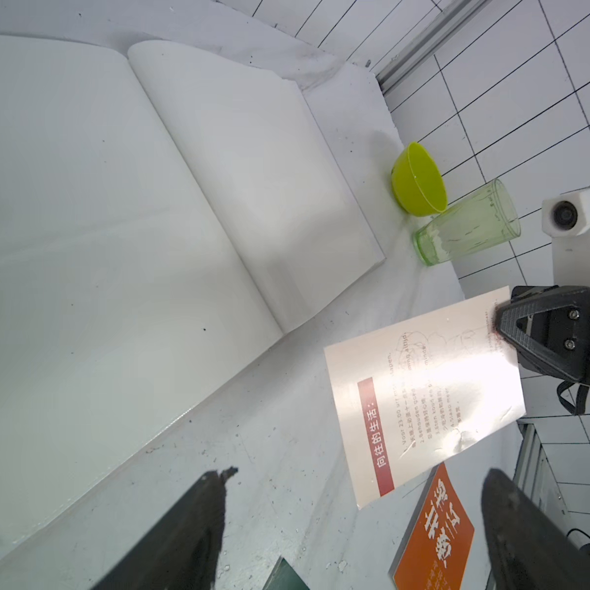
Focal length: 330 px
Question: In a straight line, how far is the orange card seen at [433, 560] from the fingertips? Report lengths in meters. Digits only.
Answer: 0.336

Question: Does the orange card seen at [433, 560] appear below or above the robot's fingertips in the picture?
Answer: below

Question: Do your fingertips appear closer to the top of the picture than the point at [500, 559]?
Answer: yes

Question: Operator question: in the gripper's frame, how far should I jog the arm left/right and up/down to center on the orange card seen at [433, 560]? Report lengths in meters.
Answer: right: 0.095 / down: 0.296

